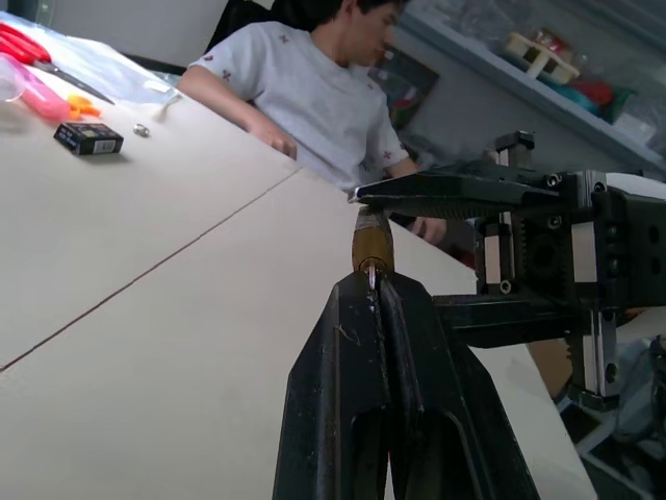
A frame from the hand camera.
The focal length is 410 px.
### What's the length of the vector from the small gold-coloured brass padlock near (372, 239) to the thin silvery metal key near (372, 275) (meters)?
0.014 m

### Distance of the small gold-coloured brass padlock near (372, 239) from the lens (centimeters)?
10.8 cm

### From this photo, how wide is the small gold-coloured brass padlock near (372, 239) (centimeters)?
1.1 cm

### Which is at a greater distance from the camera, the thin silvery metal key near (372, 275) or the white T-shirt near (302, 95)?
The white T-shirt

